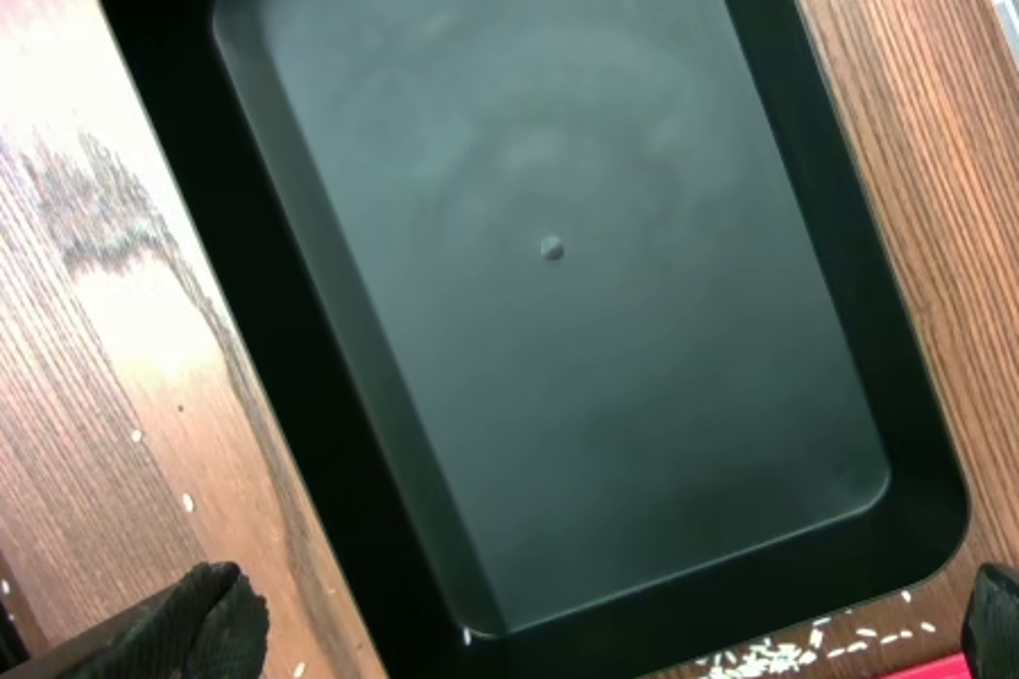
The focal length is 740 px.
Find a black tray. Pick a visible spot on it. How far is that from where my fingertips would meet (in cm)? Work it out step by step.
Where the fingertips would meet: at (608, 603), depth ≈ 9.5 cm
Black tray: at (501, 130), depth ≈ 25.2 cm
Forward = object depth - fingertip depth = 25.2 - 9.5 = 15.7 cm
Right of the fingertips ≈ -3.8 cm
Down from the fingertips ≈ -10.7 cm
Straight-line distance = √(forward² + right² + down²) = √(15.7² + (-3.8)² + (-10.7)²) = 19.4 cm
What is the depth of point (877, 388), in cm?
25.0
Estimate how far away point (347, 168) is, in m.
0.256
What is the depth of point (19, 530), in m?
0.278
